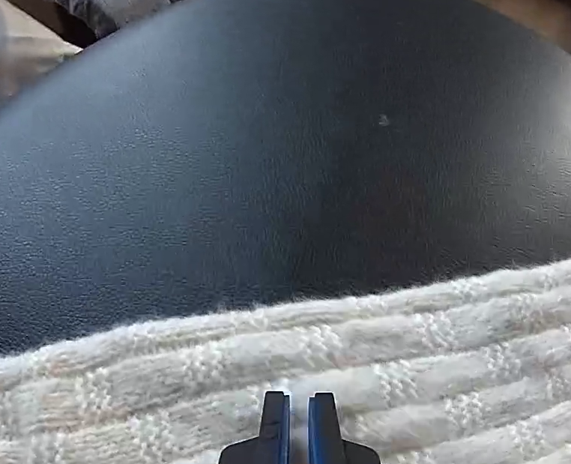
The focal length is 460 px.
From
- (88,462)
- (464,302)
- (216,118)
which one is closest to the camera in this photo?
(88,462)

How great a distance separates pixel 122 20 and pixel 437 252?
11.93 inches

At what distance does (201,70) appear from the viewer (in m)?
0.235

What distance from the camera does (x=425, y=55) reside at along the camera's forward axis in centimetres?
25.8

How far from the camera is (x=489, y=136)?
0.221m

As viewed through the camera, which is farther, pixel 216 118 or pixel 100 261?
pixel 216 118

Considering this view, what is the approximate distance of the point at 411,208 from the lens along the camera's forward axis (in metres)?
0.191

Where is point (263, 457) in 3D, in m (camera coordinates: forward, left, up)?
(0.089, 0.005, -0.047)

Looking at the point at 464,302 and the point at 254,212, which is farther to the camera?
the point at 254,212

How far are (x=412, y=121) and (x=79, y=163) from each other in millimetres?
161

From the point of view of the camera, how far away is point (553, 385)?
132 millimetres

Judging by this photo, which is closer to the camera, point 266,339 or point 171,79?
point 266,339

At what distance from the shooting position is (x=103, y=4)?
0.324 m

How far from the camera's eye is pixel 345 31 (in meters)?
0.266

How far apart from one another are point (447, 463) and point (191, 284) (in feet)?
0.350

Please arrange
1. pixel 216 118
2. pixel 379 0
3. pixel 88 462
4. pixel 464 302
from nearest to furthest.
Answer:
pixel 88 462 < pixel 464 302 < pixel 216 118 < pixel 379 0

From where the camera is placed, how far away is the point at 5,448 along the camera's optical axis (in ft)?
0.367

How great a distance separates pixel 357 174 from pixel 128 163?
101 millimetres

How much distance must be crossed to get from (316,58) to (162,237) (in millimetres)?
137

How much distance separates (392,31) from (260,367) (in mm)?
231

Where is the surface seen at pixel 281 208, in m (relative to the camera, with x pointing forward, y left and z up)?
(0.186, 0.002, 0.010)

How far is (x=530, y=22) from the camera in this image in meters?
1.423

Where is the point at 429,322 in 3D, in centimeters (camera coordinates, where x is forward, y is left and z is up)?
(14.5, -4.8, -2.9)
